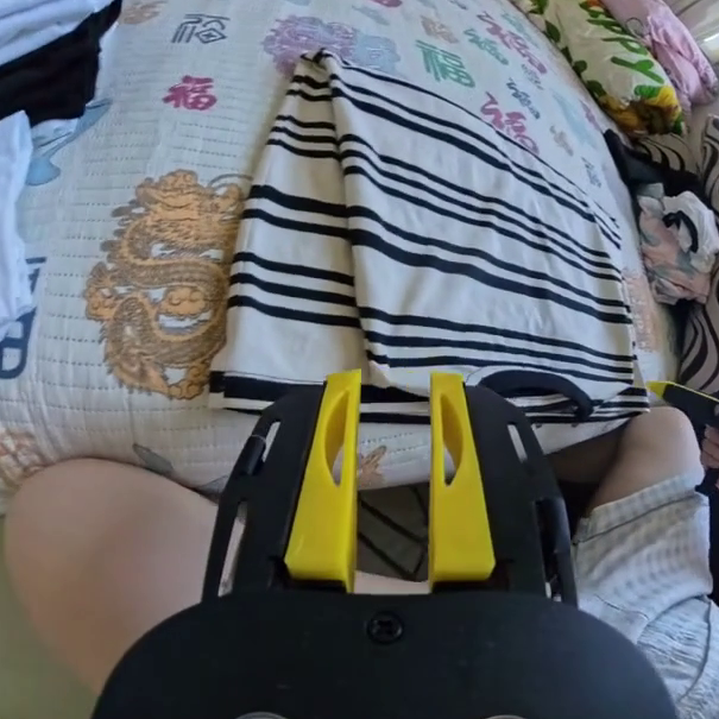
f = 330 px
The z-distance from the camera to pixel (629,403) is 428mm.
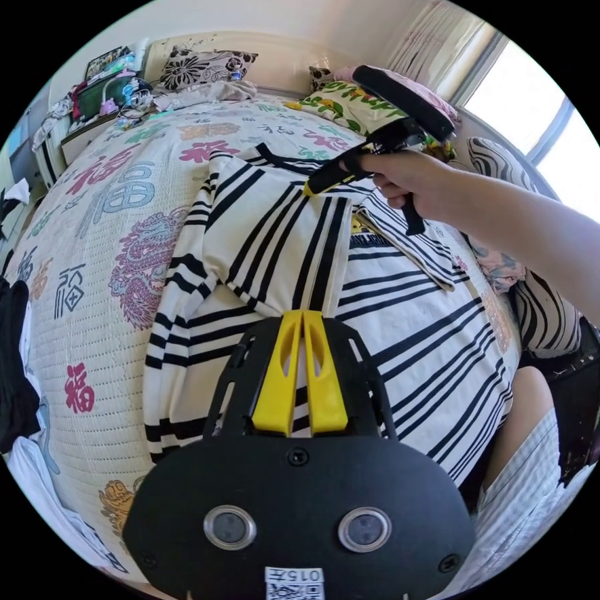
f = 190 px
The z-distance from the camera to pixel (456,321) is 268mm.
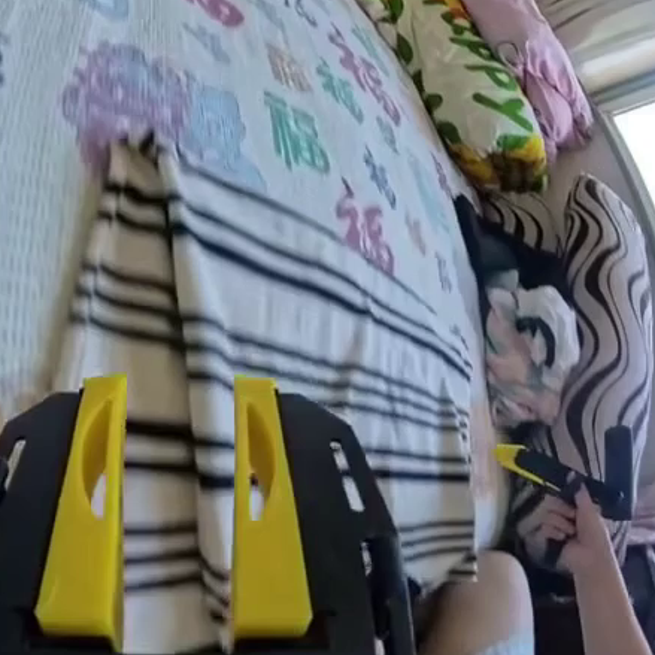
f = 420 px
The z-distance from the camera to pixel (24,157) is 197mm.
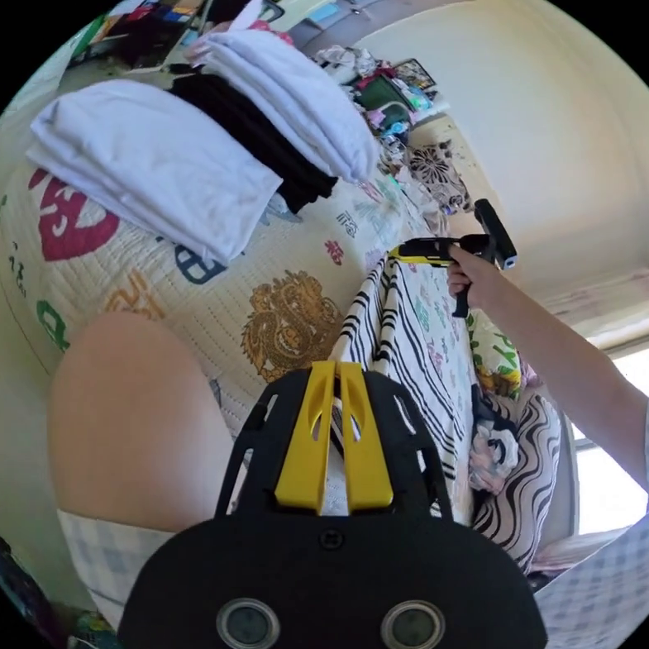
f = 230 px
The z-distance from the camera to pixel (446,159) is 1392mm.
